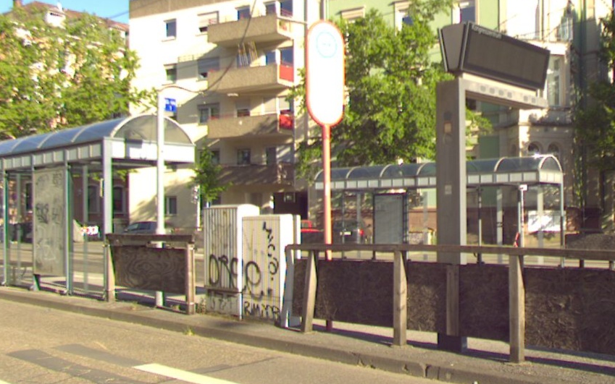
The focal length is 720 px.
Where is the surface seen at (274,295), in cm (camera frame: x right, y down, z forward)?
(-37, 122, 882)

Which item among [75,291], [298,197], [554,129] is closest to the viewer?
[75,291]

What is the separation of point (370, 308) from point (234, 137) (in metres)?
35.5

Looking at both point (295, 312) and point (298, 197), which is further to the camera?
point (298, 197)

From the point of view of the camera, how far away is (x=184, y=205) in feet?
153

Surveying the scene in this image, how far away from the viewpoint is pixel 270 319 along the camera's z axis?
884 cm

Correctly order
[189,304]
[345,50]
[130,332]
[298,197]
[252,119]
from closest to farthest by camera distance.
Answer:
1. [345,50]
2. [130,332]
3. [189,304]
4. [252,119]
5. [298,197]

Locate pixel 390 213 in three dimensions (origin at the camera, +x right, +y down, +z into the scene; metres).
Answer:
(2.69, 0.67, 22.97)

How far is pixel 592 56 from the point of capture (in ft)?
127

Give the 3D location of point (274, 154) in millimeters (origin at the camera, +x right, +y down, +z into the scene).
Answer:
(-1750, -2134, 42899)

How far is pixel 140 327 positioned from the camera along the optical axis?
32.5ft

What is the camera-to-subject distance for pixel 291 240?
8.89 metres

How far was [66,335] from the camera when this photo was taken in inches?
377

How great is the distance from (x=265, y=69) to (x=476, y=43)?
35.1m

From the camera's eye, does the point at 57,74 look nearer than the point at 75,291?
No

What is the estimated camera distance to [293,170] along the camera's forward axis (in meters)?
41.9

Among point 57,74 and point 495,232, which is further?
point 57,74

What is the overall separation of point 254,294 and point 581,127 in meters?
26.1

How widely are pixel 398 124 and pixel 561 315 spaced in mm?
24536

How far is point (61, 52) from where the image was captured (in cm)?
4415

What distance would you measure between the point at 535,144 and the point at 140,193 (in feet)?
87.3

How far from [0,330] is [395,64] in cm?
2321

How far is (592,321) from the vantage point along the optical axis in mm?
5670
